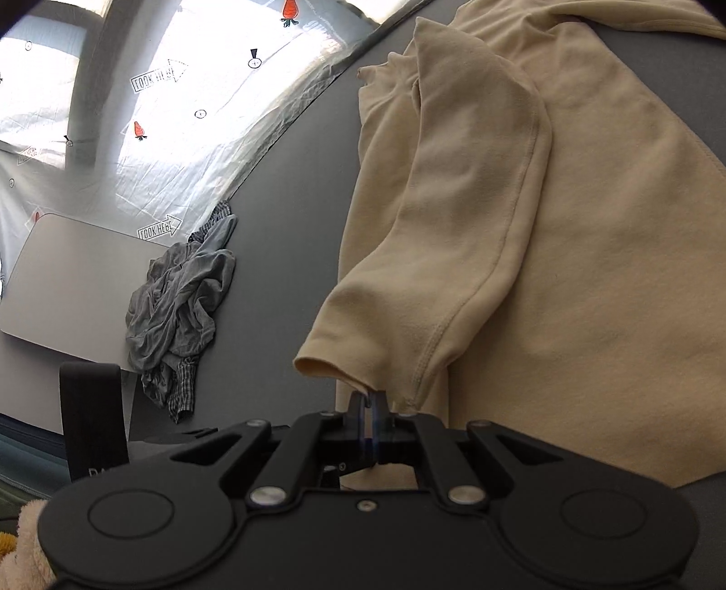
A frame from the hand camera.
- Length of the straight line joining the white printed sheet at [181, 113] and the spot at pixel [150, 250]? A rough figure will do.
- ~0.41 meters
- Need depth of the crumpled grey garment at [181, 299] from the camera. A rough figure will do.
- ~0.56 meters
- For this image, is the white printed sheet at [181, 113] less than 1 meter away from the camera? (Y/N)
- Y
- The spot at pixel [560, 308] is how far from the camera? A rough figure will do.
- ~0.15 meters
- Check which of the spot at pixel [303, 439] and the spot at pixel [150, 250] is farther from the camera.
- the spot at pixel [150, 250]
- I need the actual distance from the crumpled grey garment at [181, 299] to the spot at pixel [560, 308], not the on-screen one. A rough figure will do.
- ~0.61 meters
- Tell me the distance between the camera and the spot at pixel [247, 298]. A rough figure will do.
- ~0.47 meters
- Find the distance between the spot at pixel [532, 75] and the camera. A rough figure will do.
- ~0.19 meters
